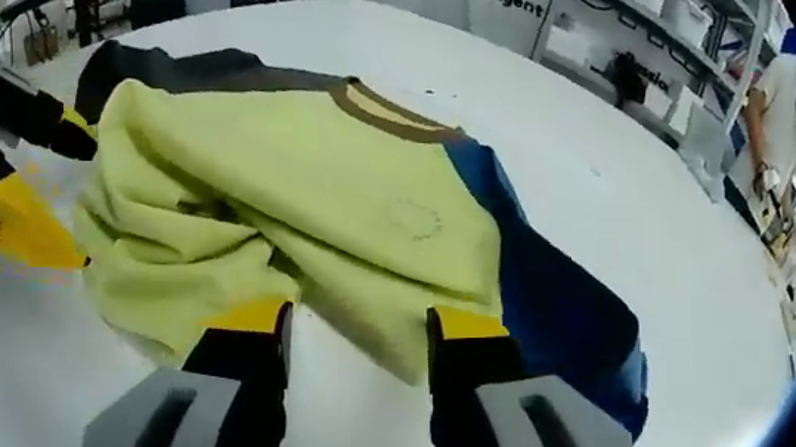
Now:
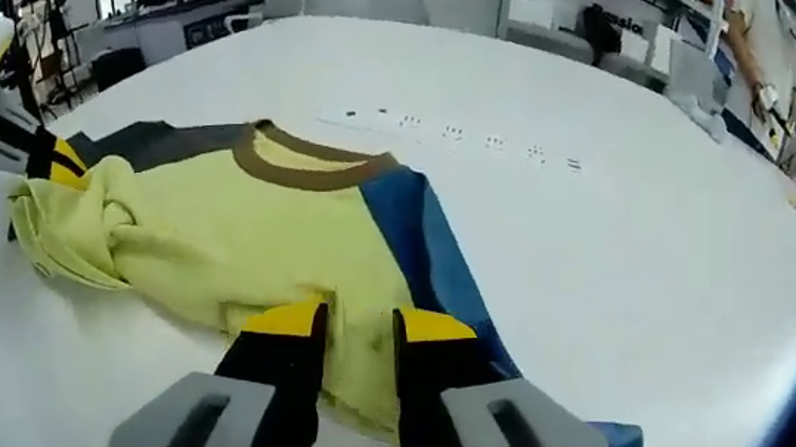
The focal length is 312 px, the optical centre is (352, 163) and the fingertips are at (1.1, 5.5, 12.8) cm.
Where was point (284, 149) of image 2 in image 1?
[374, 103]
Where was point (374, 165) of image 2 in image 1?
[452, 133]
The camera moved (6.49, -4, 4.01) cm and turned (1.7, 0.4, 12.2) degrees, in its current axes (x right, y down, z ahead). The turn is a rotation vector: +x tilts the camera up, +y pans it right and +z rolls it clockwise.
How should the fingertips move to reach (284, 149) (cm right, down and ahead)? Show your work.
In image 1: (374, 103)
Lens distortion: small
Corrected for the turn = (374, 103) rotated by (-1.7, -0.4, -12.2) degrees = (360, 109)
Shift in x = 360 - 284 = 76 px
Pixels from centre = 360 - 352 = 8 px
Depth = (focal length * move right - pixels from centre * move ahead) / shift = (312 * 6.49 - 8 * 4.01) / 76 = (2024.88 - 32.08) / 76 = 1992.8 / 76 = 26.2 cm
Right of the camera = (x - centre x) * depth / focal length = (284 - 352) * 26.2 / 312 = -5.7 cm
Down from the camera = (y - centre y) * depth / focal length = (149 - 163) * 26.2 / 312 = -1.2 cm
From the fingertips = (right, down, depth) - fingertips = (-5.7, -1.2, 26.2) - (1.1, 5.5, 12.8) = (-6.8, -6.7, 13.4) cm
Would closing now pinch that exact spot? no
